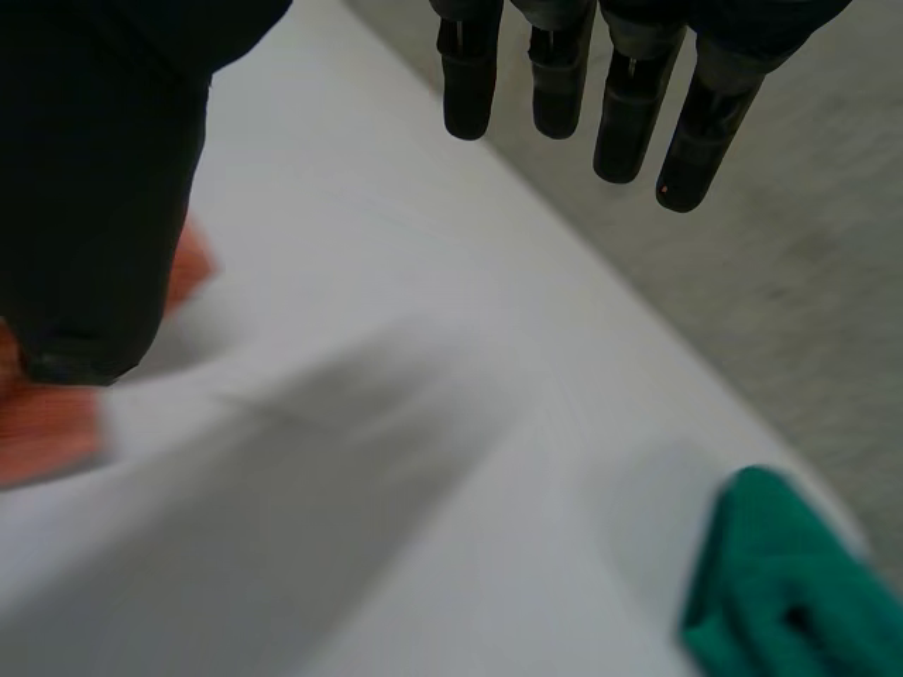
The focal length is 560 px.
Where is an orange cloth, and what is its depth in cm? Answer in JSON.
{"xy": [57, 425], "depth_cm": 18.0}
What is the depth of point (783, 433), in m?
0.61
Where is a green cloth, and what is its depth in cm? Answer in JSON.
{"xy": [790, 584], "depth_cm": 24.7}
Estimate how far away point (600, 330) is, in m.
0.51
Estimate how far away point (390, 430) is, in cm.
27.6
